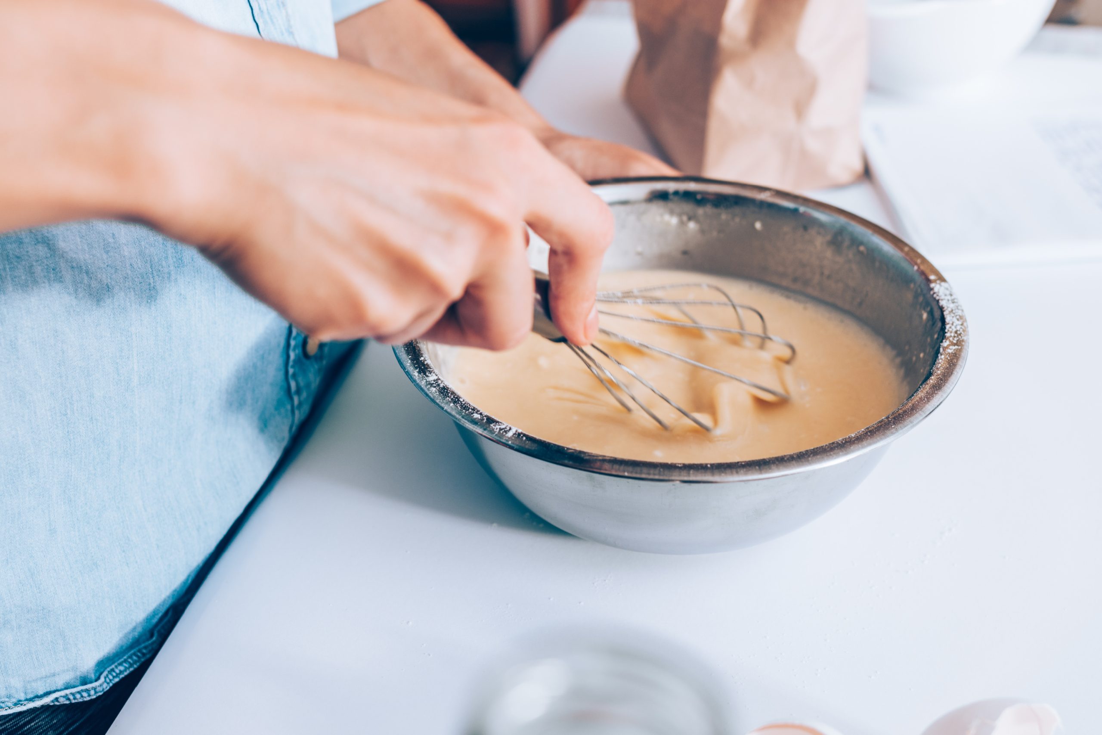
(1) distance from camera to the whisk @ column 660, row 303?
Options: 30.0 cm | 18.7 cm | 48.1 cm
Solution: 48.1 cm
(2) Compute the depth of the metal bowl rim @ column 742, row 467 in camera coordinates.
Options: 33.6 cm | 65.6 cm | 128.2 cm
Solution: 33.6 cm
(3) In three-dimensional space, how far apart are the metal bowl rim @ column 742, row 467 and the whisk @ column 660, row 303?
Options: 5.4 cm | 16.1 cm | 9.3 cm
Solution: 16.1 cm
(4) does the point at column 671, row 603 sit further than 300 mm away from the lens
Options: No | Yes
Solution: Yes
